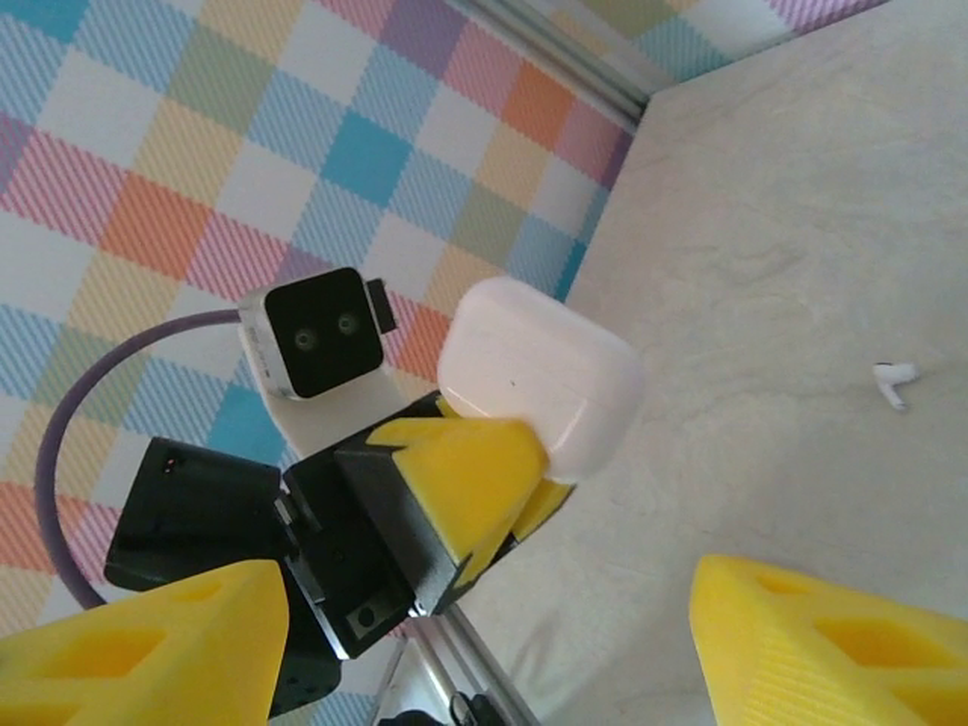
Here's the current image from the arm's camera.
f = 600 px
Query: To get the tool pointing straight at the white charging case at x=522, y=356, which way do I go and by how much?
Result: 1.0 centimetres to the right; 0.6 centimetres up
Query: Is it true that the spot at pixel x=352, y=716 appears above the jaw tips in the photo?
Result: no
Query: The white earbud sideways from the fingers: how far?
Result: 26.4 centimetres to the right
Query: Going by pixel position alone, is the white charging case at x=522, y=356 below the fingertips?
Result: no
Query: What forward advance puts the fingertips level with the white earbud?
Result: 26.9 centimetres
